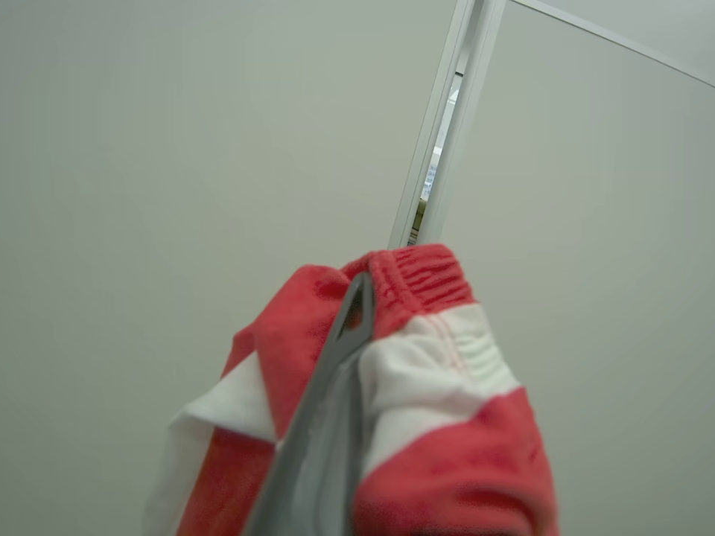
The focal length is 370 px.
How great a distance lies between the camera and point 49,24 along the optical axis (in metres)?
0.513

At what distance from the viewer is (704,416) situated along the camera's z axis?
69.1 cm

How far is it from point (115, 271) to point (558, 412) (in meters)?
0.782

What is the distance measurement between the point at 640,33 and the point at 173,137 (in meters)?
0.816

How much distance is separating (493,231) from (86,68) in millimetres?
664

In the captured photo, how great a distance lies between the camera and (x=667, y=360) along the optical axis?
66.9cm

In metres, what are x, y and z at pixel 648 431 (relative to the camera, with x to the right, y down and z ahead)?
(0.582, 0.329, 0.677)

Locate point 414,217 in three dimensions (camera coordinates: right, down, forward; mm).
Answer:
(94, -84, 601)

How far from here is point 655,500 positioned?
27.26 inches

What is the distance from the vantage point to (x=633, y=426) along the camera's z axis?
0.671 metres

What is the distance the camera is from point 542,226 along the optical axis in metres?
0.617

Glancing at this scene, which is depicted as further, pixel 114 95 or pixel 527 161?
pixel 527 161

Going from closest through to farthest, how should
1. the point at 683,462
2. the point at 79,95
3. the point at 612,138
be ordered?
1. the point at 79,95
2. the point at 612,138
3. the point at 683,462

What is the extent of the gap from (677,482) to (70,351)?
1.152 meters

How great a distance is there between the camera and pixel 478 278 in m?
0.611

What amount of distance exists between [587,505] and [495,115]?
762mm

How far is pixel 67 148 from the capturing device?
52.7 cm

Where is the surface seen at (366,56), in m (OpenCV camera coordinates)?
(0.014, -0.335, 0.570)

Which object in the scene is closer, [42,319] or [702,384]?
[42,319]

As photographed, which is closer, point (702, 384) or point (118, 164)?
point (118, 164)

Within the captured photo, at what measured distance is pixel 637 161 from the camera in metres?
0.624

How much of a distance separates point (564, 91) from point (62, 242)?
826 millimetres

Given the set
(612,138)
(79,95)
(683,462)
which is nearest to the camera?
(79,95)
